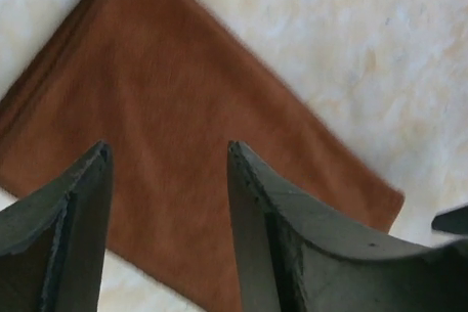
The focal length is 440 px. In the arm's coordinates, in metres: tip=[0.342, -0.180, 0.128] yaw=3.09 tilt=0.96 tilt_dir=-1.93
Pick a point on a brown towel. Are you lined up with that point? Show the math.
Brown towel: pixel (141, 79)
Spot straight below the gripper: (90, 133)
Gap right in the picture ~ 0.030 m
Gap up in the picture ~ 0.032 m
Picture right, in the arm's axes = (cos(yaw), sin(yaw)) = (cos(3.09), sin(3.09)) = (-0.999, 0.052)
Picture up, in the arm's axes = (-sin(yaw), cos(yaw)) = (-0.052, -0.999)
Move = gap right * picture right + gap up * picture up = 0.030 * (-0.999, 0.052) + 0.032 * (-0.052, -0.999) = (-0.032, -0.030) m
Target = tip + move = (0.342, -0.180) + (-0.032, -0.030) = (0.310, -0.210) m
Length of the move = sqrt((-0.032)**2 + (-0.030)**2) = 0.044 m
Lined up (within 0.02 m)? 0.044 >= 0.02, so no
